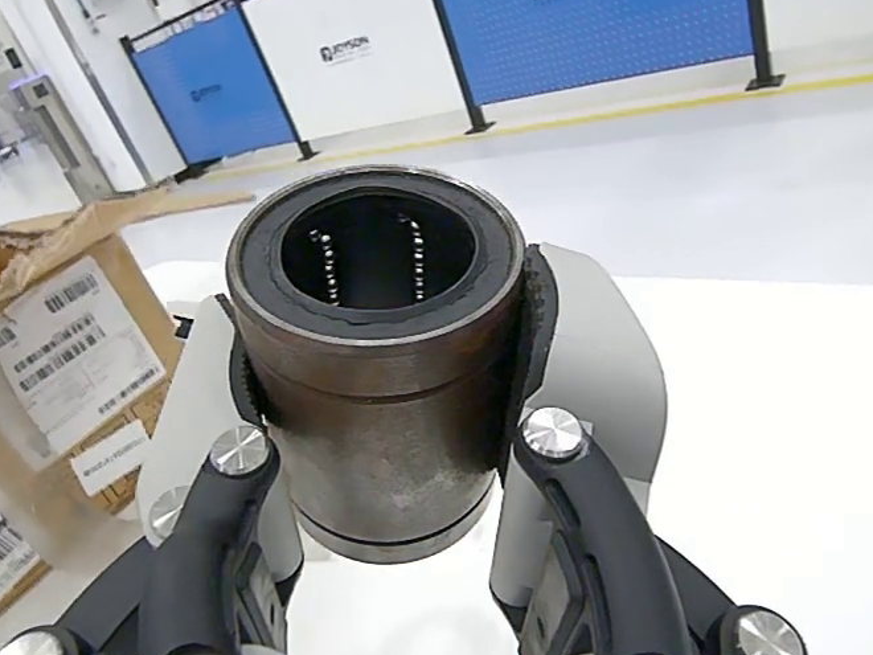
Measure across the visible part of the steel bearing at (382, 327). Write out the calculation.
Actual span: about 7.4 cm
Edges: (382, 167), (382, 561)
Span in pixels = 561 - 167 = 394 px
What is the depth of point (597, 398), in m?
0.093
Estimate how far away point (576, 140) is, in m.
2.791
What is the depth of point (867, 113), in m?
2.099
